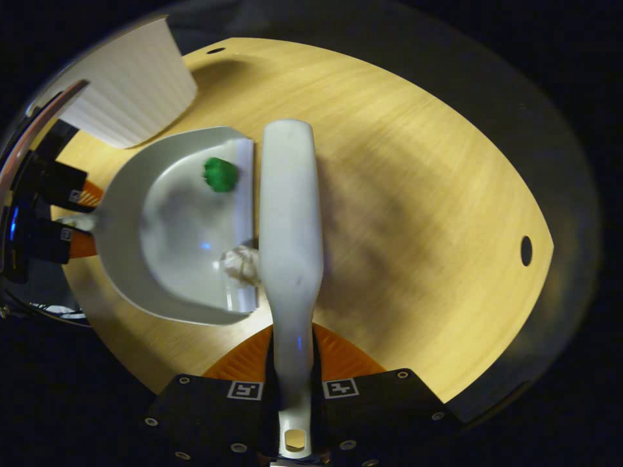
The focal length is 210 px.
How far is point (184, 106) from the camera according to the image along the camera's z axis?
0.20 meters

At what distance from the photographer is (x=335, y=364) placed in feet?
0.28

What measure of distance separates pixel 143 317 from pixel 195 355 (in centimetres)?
8.0

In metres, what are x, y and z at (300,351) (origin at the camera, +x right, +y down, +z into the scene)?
(-0.004, 0.070, 0.093)

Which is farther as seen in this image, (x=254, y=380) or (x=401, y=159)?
(x=401, y=159)

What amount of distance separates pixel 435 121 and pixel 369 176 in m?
0.16

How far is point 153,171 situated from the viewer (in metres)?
0.17

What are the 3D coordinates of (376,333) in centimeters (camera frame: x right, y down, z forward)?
(6.6, 10.7, 17.3)

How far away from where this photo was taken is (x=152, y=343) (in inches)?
5.95

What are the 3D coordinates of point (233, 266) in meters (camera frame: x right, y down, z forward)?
(-0.062, 0.030, 0.155)

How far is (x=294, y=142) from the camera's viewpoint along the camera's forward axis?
0.12 meters

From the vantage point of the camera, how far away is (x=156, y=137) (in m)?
0.19

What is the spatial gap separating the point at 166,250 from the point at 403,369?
223mm

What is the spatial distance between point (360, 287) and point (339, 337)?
7.6 cm

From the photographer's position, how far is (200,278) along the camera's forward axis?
17.1 cm

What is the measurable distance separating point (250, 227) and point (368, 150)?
15.1 centimetres

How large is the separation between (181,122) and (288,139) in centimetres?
20.4

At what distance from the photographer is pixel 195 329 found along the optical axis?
15.9 cm

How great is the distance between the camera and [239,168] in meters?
0.18

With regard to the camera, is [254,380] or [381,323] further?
[381,323]
